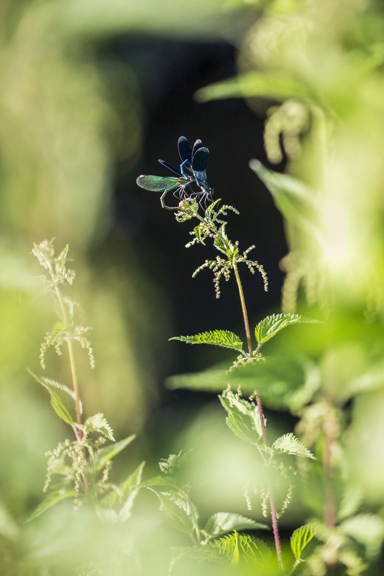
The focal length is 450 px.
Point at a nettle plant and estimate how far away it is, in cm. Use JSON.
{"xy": [230, 399], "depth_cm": 30.9}
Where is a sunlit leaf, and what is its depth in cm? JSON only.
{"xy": [214, 339], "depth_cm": 28.3}
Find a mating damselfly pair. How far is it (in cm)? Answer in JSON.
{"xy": [183, 174], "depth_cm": 32.2}
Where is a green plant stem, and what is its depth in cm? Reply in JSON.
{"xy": [260, 414], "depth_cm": 30.8}
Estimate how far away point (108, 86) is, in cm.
42.9
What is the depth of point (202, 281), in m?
0.401
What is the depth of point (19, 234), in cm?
45.1
